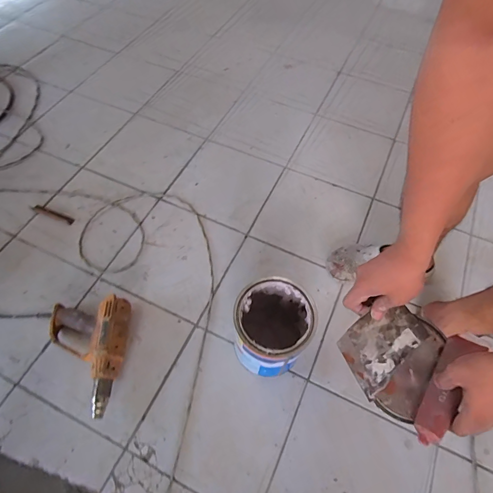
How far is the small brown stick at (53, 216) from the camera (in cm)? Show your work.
Edge pixels: (33, 207), (74, 222)
Actual span: about 13.4 cm
Span in pixels = sqrt((74 - 33)^2 + (222 - 207)^2) = 44 px
Focal length: about 340 px
Distance = focal length * actual span / span in pixels = 340 * 13.4 / 44 = 103.5 cm
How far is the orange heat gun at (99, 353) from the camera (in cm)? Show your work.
Edge pixels: (112, 294), (95, 419)
Actual span: about 29.7 cm
Span in pixels = sqrt((112 - 95)^2 + (419 - 294)^2) = 126 px
Distance = focal length * actual span / span in pixels = 340 * 29.7 / 126 = 80.1 cm
